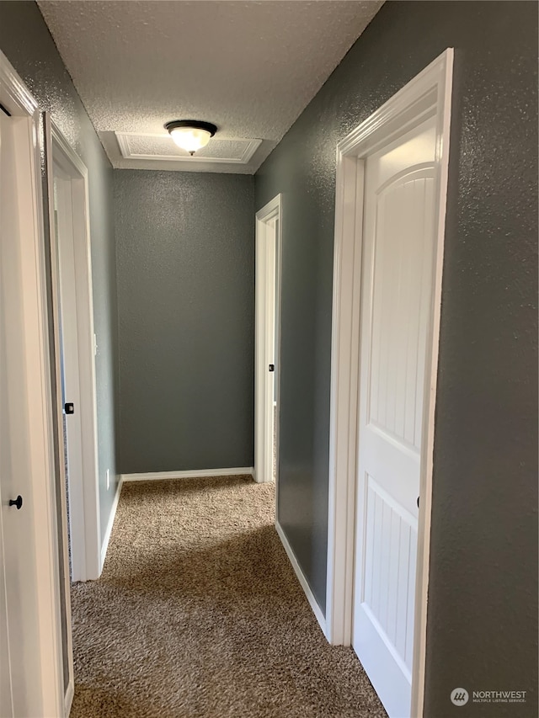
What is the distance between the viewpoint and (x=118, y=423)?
391 cm

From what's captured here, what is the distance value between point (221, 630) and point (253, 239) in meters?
2.75

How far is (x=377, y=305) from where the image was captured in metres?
1.91

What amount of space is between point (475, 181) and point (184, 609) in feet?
7.31

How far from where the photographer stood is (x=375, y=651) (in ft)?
6.44

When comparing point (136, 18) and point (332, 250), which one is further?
point (332, 250)

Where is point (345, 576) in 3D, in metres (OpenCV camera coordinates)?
(0.32, 0.92, 2.18)

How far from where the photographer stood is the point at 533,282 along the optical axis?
943mm

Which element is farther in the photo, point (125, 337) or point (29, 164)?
point (125, 337)

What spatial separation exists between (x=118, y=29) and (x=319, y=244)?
111 centimetres

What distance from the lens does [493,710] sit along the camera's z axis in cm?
106

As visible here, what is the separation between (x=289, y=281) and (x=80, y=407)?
1291mm

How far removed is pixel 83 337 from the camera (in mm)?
2529

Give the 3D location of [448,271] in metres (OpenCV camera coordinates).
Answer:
(0.43, -0.21, 1.24)

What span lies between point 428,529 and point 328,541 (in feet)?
3.20

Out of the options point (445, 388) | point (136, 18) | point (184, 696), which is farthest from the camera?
point (184, 696)

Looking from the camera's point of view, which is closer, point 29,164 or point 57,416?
point 29,164

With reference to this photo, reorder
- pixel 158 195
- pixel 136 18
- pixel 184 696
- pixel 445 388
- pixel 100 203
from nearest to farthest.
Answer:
pixel 445 388, pixel 136 18, pixel 184 696, pixel 100 203, pixel 158 195

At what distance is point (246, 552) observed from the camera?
299cm

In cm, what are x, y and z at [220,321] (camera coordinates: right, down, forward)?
(-39, -29, 408)

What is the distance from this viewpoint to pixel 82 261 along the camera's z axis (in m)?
2.49

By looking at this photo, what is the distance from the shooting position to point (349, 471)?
7.00 ft

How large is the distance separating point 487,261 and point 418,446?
0.71 metres
